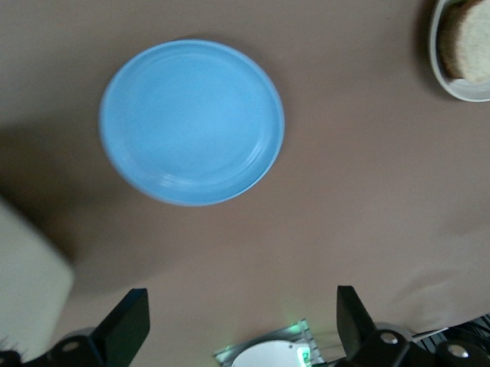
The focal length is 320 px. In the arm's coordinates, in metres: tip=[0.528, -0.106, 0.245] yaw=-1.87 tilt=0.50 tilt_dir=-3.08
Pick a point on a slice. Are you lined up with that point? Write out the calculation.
Slice: at (482, 34)
Going straight down, the gripper lands at: (214, 118)
Error right in the picture ≈ 0.305 m
Error up in the picture ≈ 0.082 m
Picture right, in the arm's axes = (cos(yaw), sin(yaw)) = (cos(-1.87), sin(-1.87)) = (-0.295, -0.956)
Picture up, in the arm's axes = (-sin(yaw), cos(yaw)) = (0.956, -0.295)
Move = error right × picture right + error up × picture up = 0.305 × (-0.295, -0.956) + 0.082 × (0.956, -0.295) = (-0.012, -0.316) m
New position = tip + move = (0.528, -0.106) + (-0.012, -0.316) = (0.516, -0.422) m
Distance to move = √((-0.012)² + (-0.316)²) = 0.316 m
Lined up (within 0.02 m)? 0.316 ≥ 0.02, so no
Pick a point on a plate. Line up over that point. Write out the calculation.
Plate: at (192, 118)
Going straight down, the gripper lands at: (214, 118)
Error right in the picture ≈ -0.025 m
Error up in the picture ≈ 0.003 m
Picture right, in the arm's axes = (cos(yaw), sin(yaw)) = (cos(-1.87), sin(-1.87)) = (-0.295, -0.956)
Picture up, in the arm's axes = (-sin(yaw), cos(yaw)) = (0.956, -0.295)
Move = error right × picture right + error up × picture up = -0.025 × (-0.295, -0.956) + 0.003 × (0.956, -0.295) = (0.010, 0.023) m
New position = tip + move = (0.528, -0.106) + (0.010, 0.023) = (0.538, -0.083) m
Distance to move = √(0.010² + 0.023²) = 0.025 m
Lined up before moving (within 0.02 m)? 0.025 ≥ 0.02, so no
